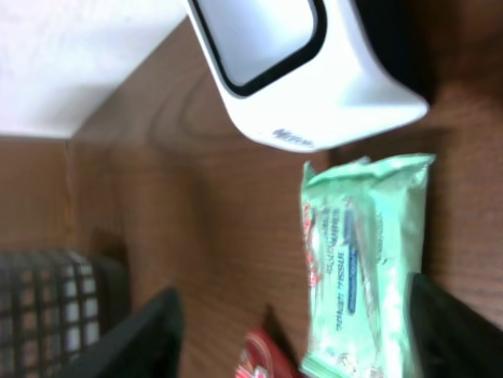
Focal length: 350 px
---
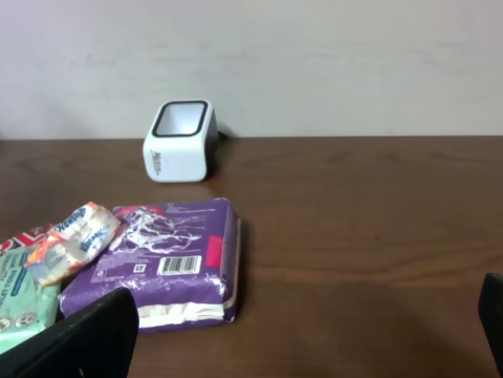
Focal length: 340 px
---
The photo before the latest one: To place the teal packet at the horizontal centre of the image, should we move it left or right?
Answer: Left
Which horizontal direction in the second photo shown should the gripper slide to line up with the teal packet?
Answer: Left
